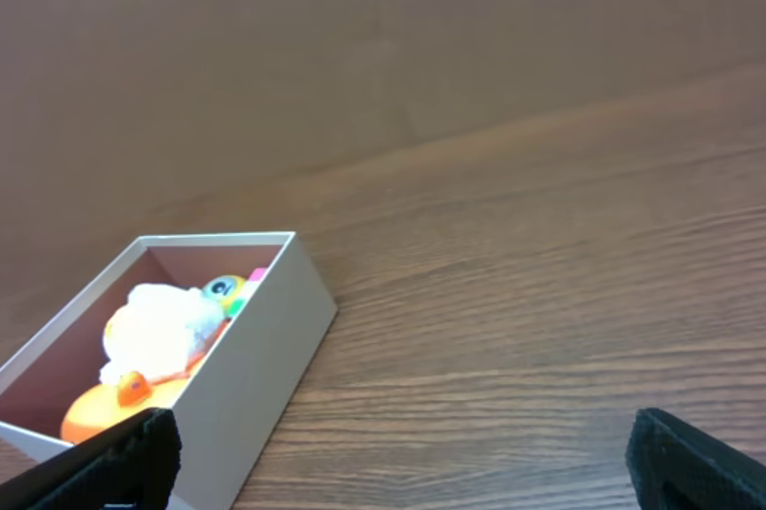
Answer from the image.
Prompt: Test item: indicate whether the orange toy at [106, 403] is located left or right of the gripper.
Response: left

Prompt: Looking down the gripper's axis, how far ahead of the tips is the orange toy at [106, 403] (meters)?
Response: 0.19 m

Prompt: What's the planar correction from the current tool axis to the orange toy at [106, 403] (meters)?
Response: left: 0.21 m / down: 0.16 m

